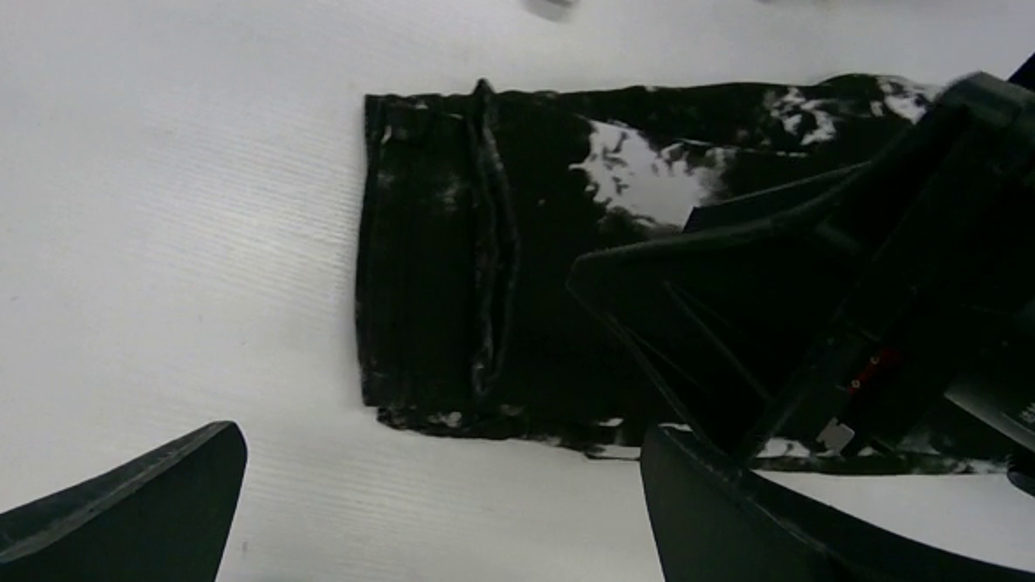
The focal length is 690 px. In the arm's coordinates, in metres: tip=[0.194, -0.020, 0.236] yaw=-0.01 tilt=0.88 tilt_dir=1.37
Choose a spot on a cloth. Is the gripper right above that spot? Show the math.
Cloth: pixel (493, 188)
Where the gripper would land: (371, 382)
Gap right in the image ≈ 0.062 m
Gap up in the image ≈ 0.097 m
Image right, in the arm's axes = (cos(yaw), sin(yaw)) = (cos(-0.01), sin(-0.01)) = (1.000, -0.010)
Image up, in the arm's axes = (-sin(yaw), cos(yaw)) = (0.010, 1.000)
Move = gap right × image right + gap up × image up = 0.062 × (1.000, -0.010) + 0.097 × (0.010, 1.000) = (0.063, 0.096) m
Target = tip + move = (0.194, -0.020) + (0.063, 0.096) = (0.257, 0.076) m
Length of the move = √(0.063² + 0.096²) = 0.115 m
Lined up (within 0.02 m)? 0.115 ≥ 0.02, so no
